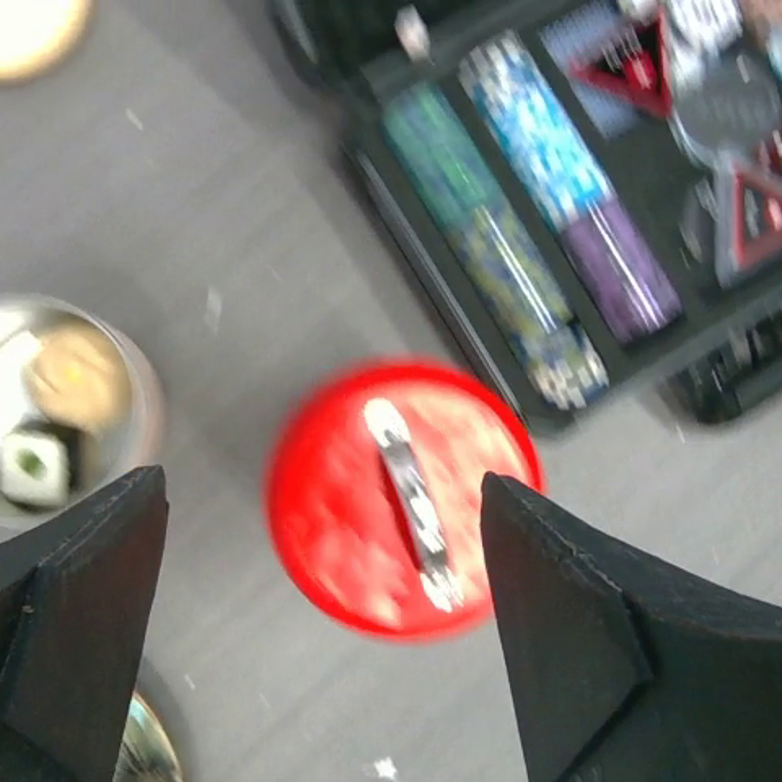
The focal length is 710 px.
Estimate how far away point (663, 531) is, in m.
0.429
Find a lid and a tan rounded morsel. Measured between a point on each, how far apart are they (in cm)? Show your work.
Lid: at (339, 525), depth ≈ 25.9 cm
Tan rounded morsel: at (75, 373), depth ≈ 37.7 cm
Offset across the image ≈ 15.2 cm
Depth offset = 37.7 − 25.9 = 11.8 cm
Straight-line distance = √(offset across the image² + depth offset²) = √(15.2² + 11.8²) = 19.2 cm
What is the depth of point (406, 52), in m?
0.368
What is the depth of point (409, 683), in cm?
42.0
